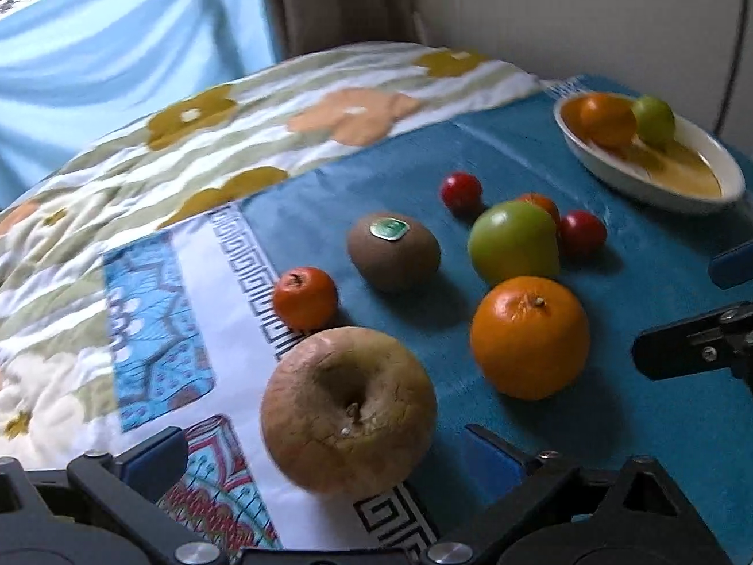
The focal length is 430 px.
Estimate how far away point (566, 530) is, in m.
0.062
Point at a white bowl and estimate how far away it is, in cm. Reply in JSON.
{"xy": [623, 177], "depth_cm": 25.2}
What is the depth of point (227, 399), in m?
0.236
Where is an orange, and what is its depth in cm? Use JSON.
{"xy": [531, 330], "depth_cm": 17.3}
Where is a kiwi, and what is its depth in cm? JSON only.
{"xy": [403, 262], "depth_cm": 23.8}
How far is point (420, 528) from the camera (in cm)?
17.3
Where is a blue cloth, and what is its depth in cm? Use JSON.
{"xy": [170, 21], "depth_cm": 112.8}
